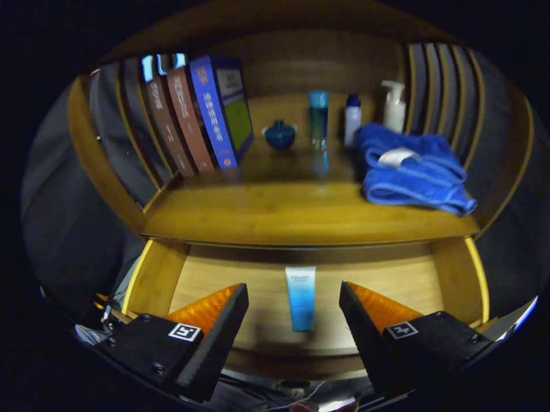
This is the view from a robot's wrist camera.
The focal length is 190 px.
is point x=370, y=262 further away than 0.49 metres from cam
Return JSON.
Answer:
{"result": false}
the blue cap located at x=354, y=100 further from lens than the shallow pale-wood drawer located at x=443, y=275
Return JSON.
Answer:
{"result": true}
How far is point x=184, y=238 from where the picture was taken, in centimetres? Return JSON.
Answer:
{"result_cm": 23.9}
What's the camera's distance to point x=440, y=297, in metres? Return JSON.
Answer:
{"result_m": 0.188}
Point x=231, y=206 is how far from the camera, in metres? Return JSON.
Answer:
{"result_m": 0.273}
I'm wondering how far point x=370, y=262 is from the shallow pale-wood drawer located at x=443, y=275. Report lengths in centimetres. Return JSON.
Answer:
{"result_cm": 14.8}
